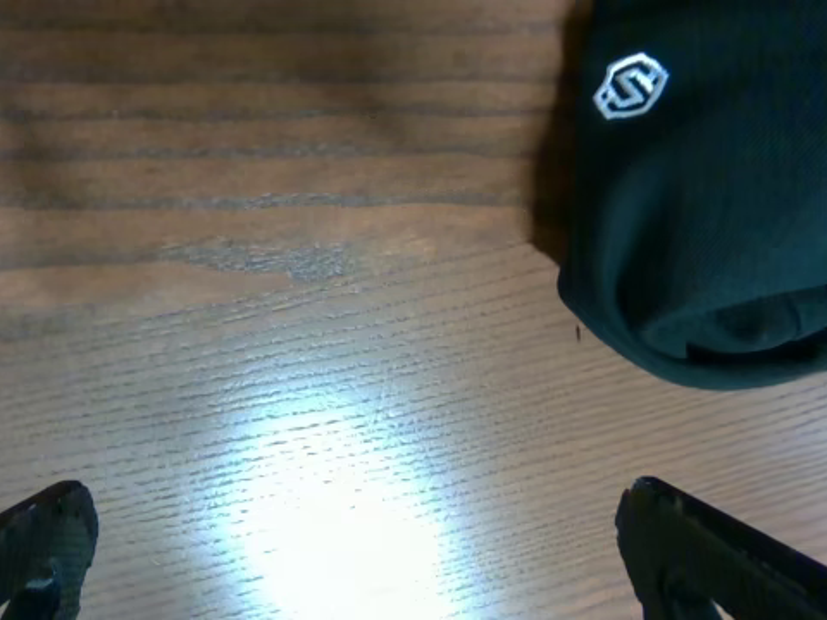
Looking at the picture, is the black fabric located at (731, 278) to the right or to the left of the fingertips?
right

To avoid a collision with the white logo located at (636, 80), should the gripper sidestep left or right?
left

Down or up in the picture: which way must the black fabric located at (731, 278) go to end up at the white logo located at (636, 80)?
up

